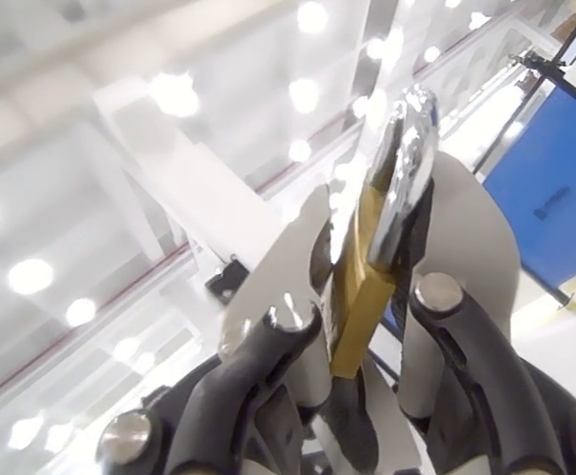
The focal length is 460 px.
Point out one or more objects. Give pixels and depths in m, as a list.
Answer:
- shackle (406, 154): 0.105 m

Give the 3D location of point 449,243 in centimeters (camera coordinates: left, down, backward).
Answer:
(-3.7, 0.2, -10.5)

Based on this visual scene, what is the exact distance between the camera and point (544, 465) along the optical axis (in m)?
0.068

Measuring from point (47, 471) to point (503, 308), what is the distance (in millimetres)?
9097

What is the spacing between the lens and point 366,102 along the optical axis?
707.1cm

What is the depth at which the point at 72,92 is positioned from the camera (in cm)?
385.1

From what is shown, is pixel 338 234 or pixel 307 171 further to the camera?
pixel 307 171

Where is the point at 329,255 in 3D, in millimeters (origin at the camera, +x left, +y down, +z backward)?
(-11, 5, -126)

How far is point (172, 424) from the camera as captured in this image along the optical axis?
91 mm

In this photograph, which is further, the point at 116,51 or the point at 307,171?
the point at 307,171

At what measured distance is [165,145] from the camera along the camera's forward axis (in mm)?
4240

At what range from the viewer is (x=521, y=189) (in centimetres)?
267.4

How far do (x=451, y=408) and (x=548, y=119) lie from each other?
2.653 m

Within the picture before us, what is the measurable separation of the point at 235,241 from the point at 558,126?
2.708 metres

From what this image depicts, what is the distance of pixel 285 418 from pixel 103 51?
178.11 inches

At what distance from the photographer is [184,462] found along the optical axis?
0.258 ft

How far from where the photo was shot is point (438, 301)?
95 millimetres
